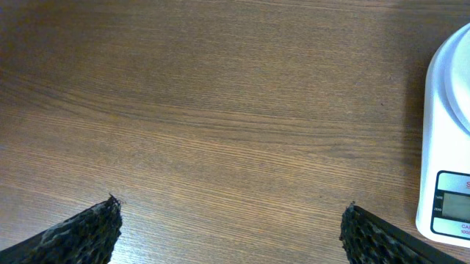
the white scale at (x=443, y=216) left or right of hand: Right.
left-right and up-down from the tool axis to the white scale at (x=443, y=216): Right by 18.1 cm, then down by 8.4 cm.
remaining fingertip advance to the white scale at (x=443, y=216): 8.2 cm.
